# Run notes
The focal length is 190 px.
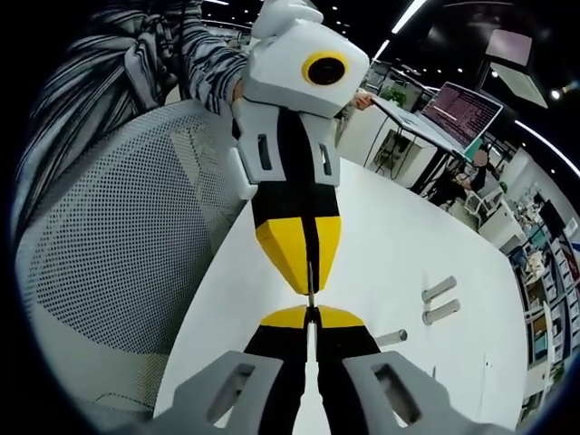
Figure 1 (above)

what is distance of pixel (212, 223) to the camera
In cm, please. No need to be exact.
25 centimetres
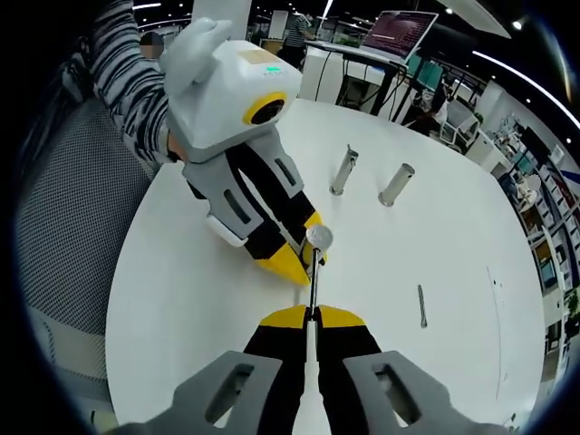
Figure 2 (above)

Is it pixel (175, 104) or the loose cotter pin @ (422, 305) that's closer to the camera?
pixel (175, 104)
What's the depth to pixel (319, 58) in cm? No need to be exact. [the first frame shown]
8 centimetres
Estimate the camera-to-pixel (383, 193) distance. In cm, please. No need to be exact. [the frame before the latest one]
42 centimetres
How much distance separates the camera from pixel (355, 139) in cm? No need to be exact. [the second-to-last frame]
185 centimetres
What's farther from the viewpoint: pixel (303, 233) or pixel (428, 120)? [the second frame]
pixel (428, 120)
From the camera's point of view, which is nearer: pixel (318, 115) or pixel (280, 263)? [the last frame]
pixel (280, 263)
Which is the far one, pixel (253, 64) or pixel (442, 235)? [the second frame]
pixel (442, 235)
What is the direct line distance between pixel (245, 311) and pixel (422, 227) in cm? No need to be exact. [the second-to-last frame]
41 centimetres
